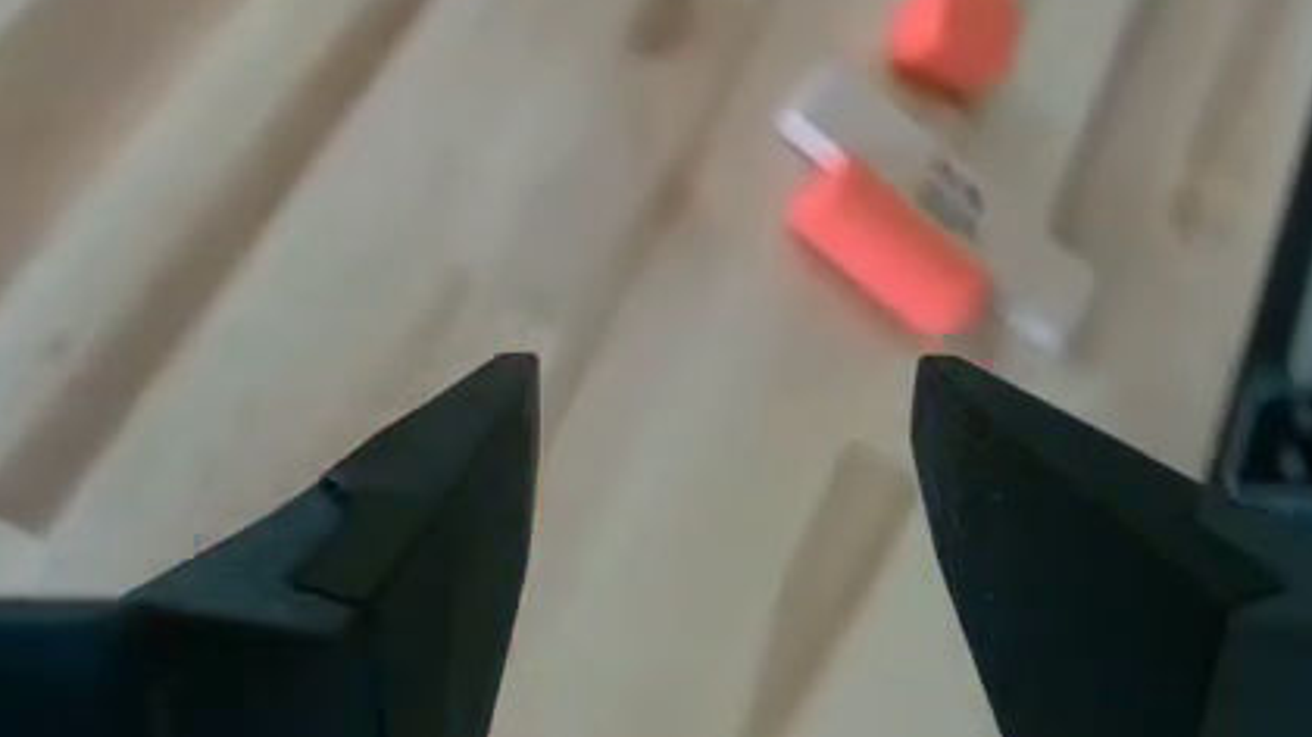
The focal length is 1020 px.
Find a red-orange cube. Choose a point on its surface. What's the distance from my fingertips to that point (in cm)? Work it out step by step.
Where the fingertips would meet: pixel (743, 407), depth ≈ 11.0 cm
Red-orange cube: pixel (951, 35), depth ≈ 33.7 cm
Forward = object depth - fingertip depth = 33.7 - 11.0 = 22.7 cm
Right of the fingertips ≈ 9.0 cm
Down from the fingertips ≈ -8.4 cm
Total distance = √(forward² + right² + down²) = √(22.7² + 9.0² + (-8.4)²) = 25.8 cm
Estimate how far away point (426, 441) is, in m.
0.082
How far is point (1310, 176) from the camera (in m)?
0.415
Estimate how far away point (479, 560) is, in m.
0.081
